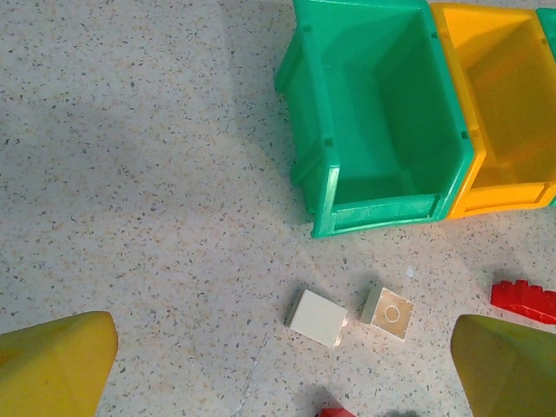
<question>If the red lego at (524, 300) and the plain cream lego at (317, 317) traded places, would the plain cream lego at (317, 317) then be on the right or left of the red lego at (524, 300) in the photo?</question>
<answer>right</answer>
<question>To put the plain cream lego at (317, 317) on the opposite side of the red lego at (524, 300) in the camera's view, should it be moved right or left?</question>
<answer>right</answer>
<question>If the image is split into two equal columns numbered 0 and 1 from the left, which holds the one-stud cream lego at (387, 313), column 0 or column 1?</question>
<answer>column 1</answer>
